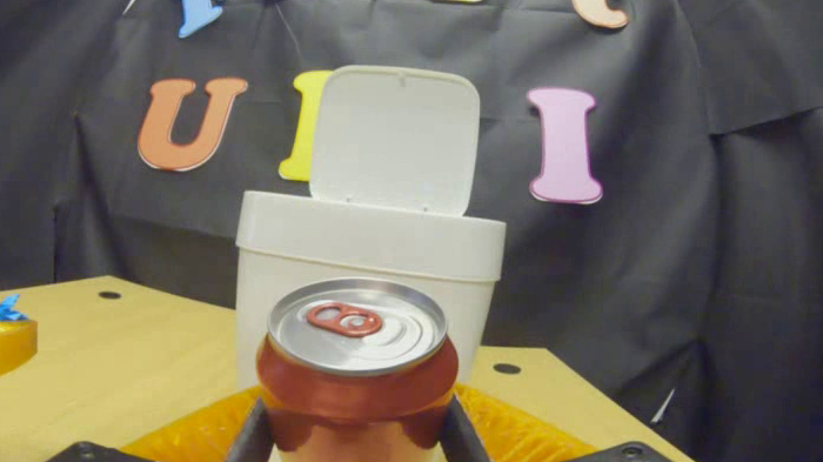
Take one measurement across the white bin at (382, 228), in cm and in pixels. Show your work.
Real span ≈ 19.3 cm
Edge pixels: (239, 226), (504, 226)
Span in the image = 504 - 239 = 265 px
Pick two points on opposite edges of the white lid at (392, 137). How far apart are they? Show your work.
Real span ≈ 19.7 cm
Edge pixels: (315, 128), (476, 147)
Span in the image = √((476 - 315)² + (147 - 128)²) = 162 px
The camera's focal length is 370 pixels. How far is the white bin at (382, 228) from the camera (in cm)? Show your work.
Distance from the camera = focal length × real span / span in the image = 370 × 19.3 / 265 = 26.9 cm
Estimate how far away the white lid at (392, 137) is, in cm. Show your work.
Distance from the camera = focal length × real span / span in the image = 370 × 19.7 / 162 = 45.0 cm
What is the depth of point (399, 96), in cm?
43.2
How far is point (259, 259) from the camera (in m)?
0.265
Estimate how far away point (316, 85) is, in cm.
85.8
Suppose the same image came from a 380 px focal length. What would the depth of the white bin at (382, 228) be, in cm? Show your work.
Distance from the camera = focal length × real span / span in the image = 380 × 19.3 / 265 = 27.7 cm
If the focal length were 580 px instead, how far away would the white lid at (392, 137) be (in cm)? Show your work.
Distance from the camera = focal length × real span / span in the image = 580 × 19.7 / 162 = 70.5 cm
